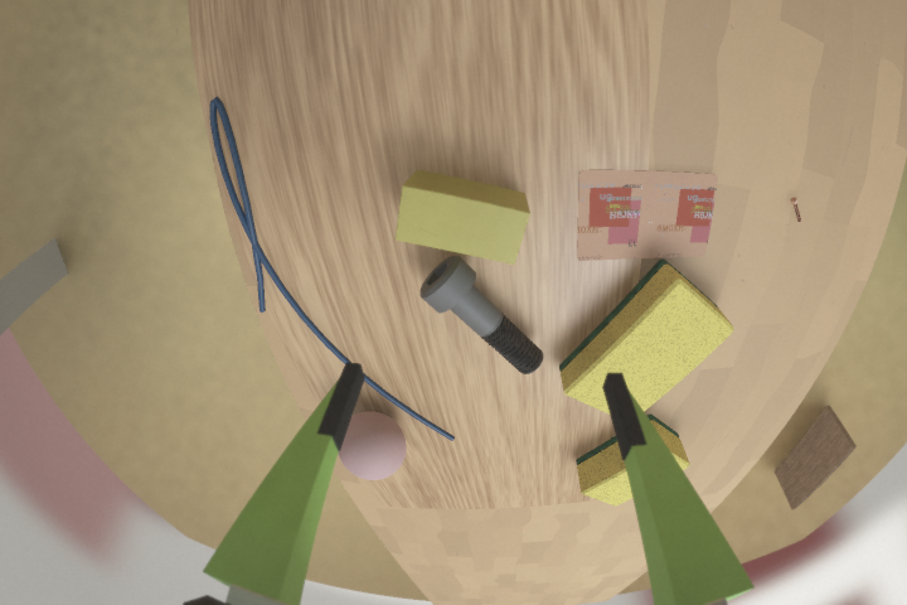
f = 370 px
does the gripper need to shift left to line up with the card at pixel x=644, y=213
no
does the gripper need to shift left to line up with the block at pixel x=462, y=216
yes
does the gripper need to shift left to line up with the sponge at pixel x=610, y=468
no
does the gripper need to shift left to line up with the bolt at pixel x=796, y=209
no
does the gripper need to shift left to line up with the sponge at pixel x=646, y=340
no
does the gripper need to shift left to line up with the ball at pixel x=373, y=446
yes
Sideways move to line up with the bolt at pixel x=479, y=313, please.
left 0.5 centimetres
